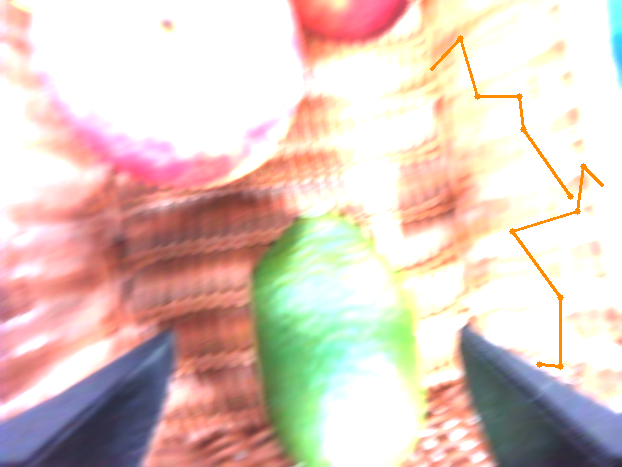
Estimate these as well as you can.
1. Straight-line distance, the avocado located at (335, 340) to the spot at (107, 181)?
About 104 mm.
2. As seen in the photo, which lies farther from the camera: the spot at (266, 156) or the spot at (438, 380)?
The spot at (438, 380).
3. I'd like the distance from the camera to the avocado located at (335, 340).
About 118 mm.
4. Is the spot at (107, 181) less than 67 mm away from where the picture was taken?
No.
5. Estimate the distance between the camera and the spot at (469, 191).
About 173 mm.
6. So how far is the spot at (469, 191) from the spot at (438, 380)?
About 78 mm.
